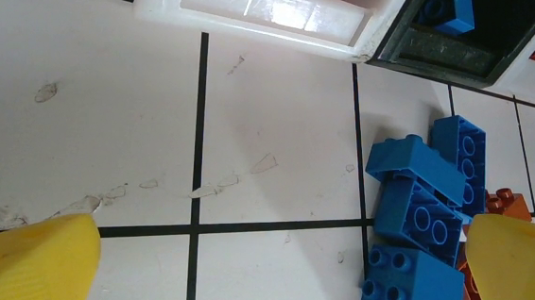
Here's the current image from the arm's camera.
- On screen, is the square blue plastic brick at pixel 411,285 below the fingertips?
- Yes.
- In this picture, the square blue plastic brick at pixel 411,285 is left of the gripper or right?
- Right!
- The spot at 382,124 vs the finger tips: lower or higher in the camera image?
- The spot at 382,124 is higher in the camera image.
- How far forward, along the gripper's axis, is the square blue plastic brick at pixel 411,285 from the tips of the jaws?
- Still 5.0 centimeters.
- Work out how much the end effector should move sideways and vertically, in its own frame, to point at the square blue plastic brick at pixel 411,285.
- Move the gripper 6.3 centimeters to the right and 8.8 centimeters down.
